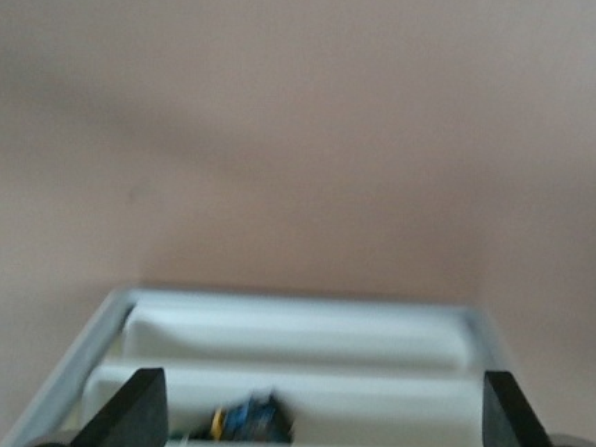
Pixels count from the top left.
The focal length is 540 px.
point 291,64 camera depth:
35.6 cm
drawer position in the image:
300,338
